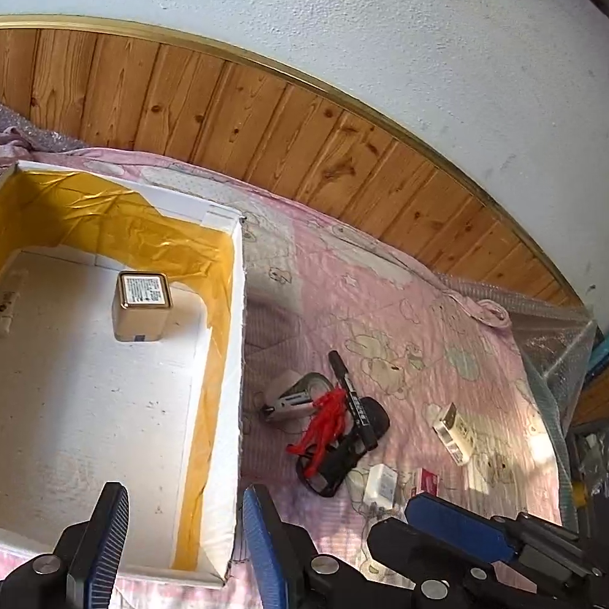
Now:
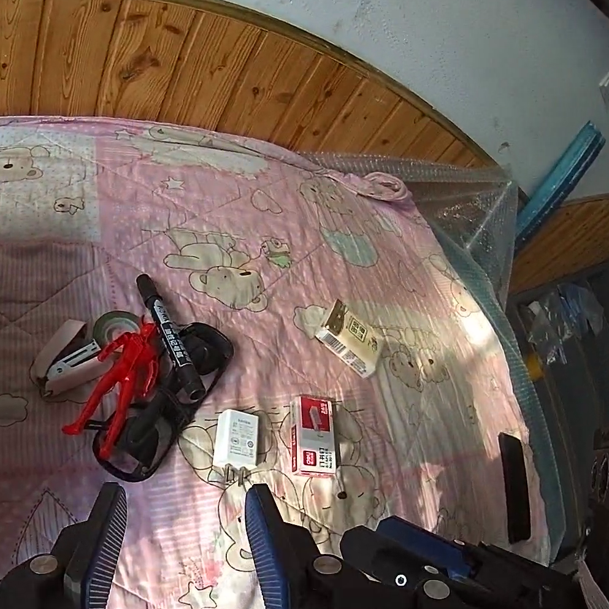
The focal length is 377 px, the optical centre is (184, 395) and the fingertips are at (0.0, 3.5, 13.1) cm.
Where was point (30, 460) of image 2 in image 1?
[248, 465]
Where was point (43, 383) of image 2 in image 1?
[268, 411]
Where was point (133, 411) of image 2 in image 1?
[327, 448]
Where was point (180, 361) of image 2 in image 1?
[363, 421]
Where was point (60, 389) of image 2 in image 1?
[278, 419]
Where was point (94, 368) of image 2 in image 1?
[306, 410]
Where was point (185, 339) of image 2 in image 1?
[364, 406]
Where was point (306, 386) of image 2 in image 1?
[423, 462]
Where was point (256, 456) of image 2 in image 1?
[393, 501]
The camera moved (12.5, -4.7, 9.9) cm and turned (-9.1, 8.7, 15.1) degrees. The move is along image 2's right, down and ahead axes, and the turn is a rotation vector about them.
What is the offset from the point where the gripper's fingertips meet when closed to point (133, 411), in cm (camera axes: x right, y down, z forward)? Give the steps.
Same point in image 1: (327, 448)
Lens distortion: too large to triangulate
Depth ≈ 28.0 cm
Right of the camera = (x - centre x) · depth / focal length = (133 - 184) · 28.0 / 377 = -3.8 cm
Down from the camera = (y - centre y) · depth / focal length = (411 - 395) · 28.0 / 377 = 1.2 cm
From the fingertips = (right, down, depth) - fingertips = (-3.8, 1.2, 28.0) - (0.0, 3.5, 13.1) = (-3.8, -2.3, 14.9) cm
Between the fingers? no
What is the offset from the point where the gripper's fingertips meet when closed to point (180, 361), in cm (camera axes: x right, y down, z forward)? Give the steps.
Same point in image 1: (363, 421)
Lens distortion: too large to triangulate
Depth ≈ 27.7 cm
Right of the camera = (x - centre x) · depth / focal length = (180 - 184) · 27.7 / 377 = -0.3 cm
Down from the camera = (y - centre y) · depth / focal length = (361 - 395) · 27.7 / 377 = -2.5 cm
From the fingertips = (right, down, depth) - fingertips = (-0.3, -2.5, 27.7) - (0.0, 3.5, 13.1) = (-0.3, -6.0, 14.6) cm
Between the fingers? no
